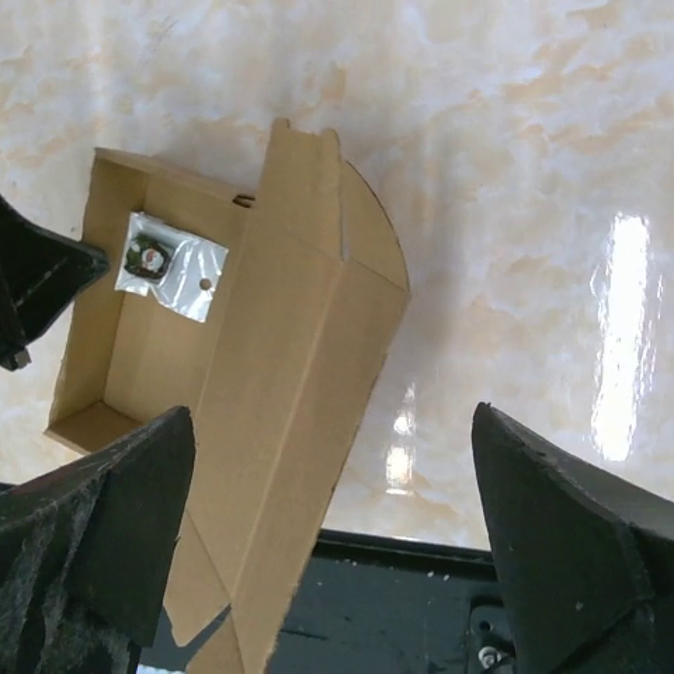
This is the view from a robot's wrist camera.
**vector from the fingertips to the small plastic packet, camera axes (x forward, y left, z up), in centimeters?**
(20.1, 11.0, 7.0)

